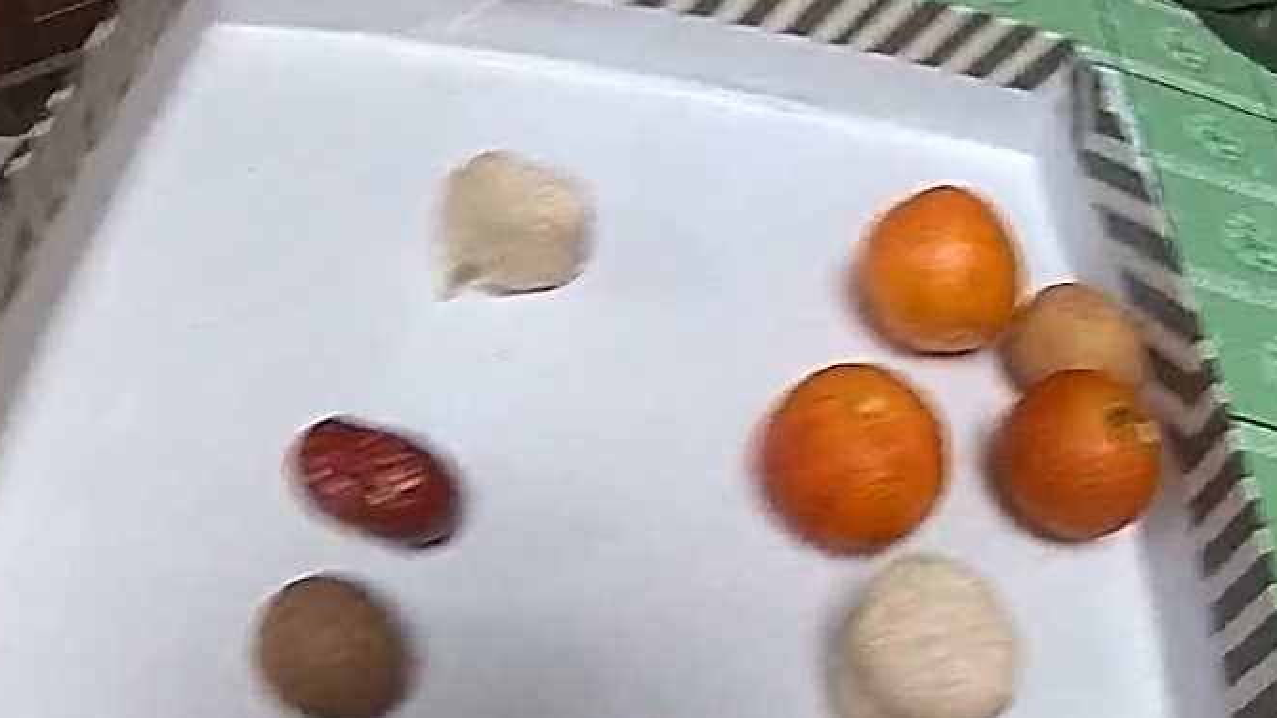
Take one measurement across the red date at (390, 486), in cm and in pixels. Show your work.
Physical size ≈ 2.8 cm
Endpoints: (292, 454), (459, 509)
Apparent size = √((459 − 292)² + (509 − 454)²) = 176 px
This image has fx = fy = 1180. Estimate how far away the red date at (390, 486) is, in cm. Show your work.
Depth = focal length × physical size ÷ apparent size = 1180 × 2.8 ÷ 176 = 18.8 cm
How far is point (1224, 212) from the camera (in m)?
0.277
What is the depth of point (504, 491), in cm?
20.5
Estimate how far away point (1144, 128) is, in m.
0.296
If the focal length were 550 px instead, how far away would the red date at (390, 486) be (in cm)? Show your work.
Depth = focal length × physical size ÷ apparent size = 550 × 2.8 ÷ 176 = 8.8 cm
